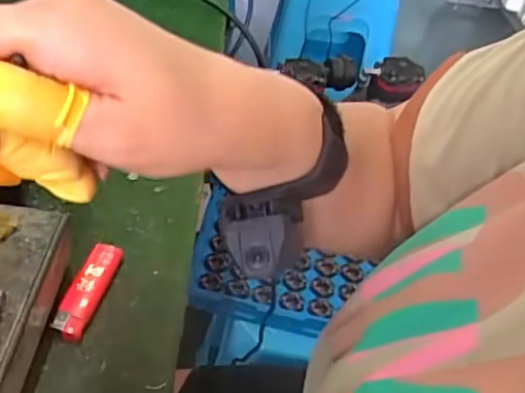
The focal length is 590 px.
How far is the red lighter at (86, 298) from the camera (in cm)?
40.5
